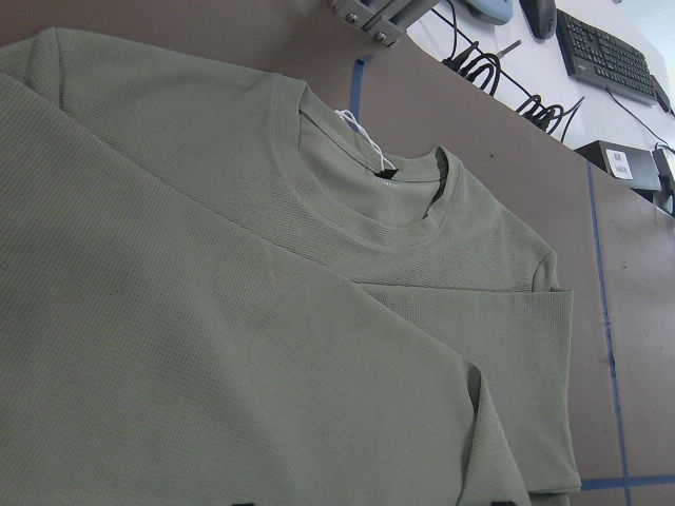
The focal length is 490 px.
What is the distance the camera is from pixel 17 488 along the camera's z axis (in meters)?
0.214

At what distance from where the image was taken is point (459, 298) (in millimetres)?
430

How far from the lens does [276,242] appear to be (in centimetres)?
32.9

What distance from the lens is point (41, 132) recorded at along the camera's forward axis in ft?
0.842

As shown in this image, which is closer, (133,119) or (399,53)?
(133,119)

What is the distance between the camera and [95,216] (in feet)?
0.861

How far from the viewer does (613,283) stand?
63.1 centimetres

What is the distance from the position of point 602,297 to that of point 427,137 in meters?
0.325

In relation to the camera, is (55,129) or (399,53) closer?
(55,129)

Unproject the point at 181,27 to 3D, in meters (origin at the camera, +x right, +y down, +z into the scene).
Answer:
(-0.103, -0.151, 0.324)

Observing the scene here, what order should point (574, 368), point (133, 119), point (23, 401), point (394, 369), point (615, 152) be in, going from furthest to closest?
point (615, 152)
point (574, 368)
point (394, 369)
point (133, 119)
point (23, 401)

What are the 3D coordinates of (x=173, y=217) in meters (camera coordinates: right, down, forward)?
(-0.097, -0.023, 0.289)

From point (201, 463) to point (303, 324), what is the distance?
103 mm

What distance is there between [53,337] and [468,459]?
0.307 m

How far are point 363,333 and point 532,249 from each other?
10.41 inches

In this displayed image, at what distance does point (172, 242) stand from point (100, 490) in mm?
131

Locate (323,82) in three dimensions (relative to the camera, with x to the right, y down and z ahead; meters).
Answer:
(-0.012, -0.139, 0.393)

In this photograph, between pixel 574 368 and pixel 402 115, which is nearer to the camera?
pixel 402 115

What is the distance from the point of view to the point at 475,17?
0.771 metres

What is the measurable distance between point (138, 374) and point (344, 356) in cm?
13.7

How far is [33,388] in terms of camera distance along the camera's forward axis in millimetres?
227

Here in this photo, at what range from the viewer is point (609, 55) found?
107.9 cm

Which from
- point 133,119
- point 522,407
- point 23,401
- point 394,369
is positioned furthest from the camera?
point 522,407
